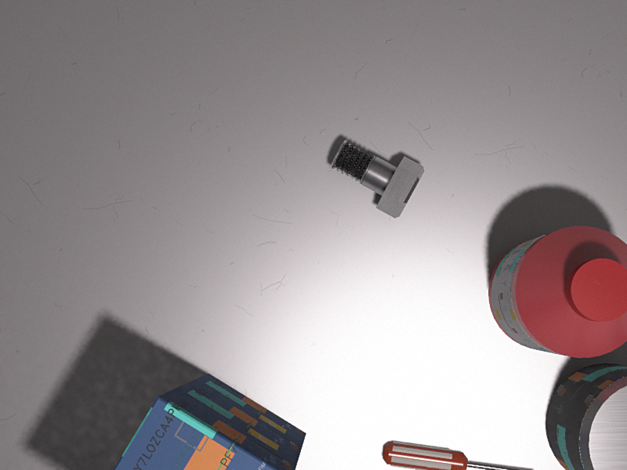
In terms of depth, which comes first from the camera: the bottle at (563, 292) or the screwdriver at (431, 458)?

From the camera's viewpoint, the closer of the bottle at (563, 292) and the screwdriver at (431, 458) is the bottle.

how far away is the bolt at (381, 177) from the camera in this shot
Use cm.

The depth of the bolt at (381, 177) is 69.2 cm.

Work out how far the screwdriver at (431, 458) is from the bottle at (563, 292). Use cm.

The screwdriver at (431, 458) and the bottle at (563, 292) are 17.0 cm apart.

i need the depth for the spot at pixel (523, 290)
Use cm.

From where the picture was taken, the spot at pixel (523, 290) is about 59.4 cm away.

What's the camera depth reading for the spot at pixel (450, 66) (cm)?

The depth of the spot at pixel (450, 66) is 72.1 cm.

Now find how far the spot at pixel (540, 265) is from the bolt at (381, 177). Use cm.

Measured point to point, the bolt at (381, 177) and the spot at pixel (540, 265) are 13.7 cm apart.

